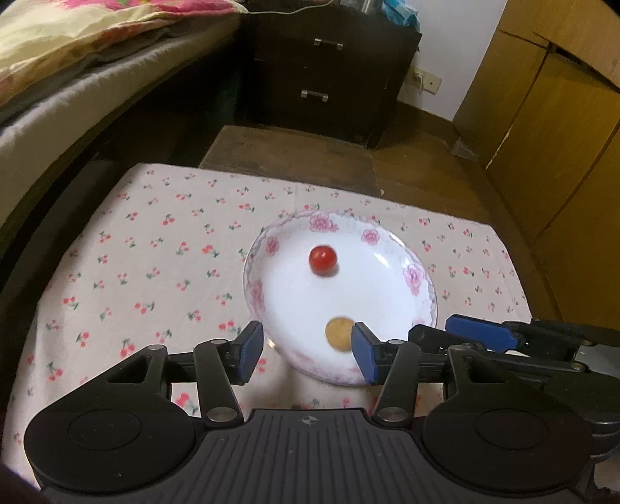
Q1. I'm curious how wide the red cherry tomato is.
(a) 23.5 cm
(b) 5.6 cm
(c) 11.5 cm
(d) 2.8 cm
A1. d

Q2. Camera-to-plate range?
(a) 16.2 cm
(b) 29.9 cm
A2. b

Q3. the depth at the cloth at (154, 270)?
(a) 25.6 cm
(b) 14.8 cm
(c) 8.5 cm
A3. a

